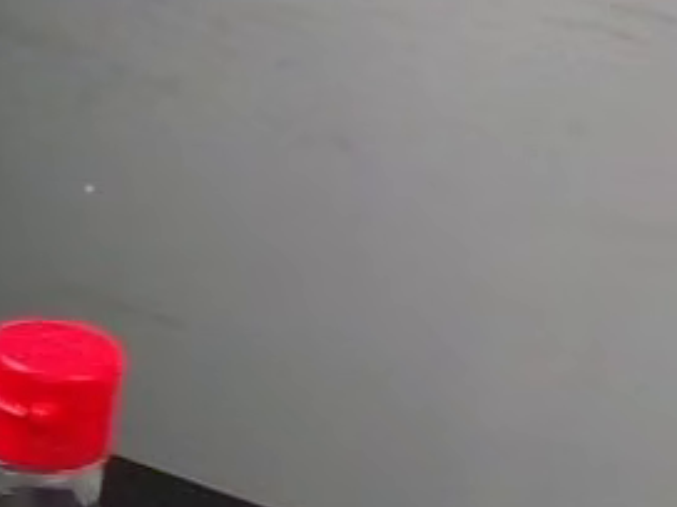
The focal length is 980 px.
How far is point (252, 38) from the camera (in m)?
0.73
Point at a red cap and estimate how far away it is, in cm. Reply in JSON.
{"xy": [48, 381], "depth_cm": 19.6}
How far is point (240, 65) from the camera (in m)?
0.74
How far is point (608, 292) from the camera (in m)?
0.73
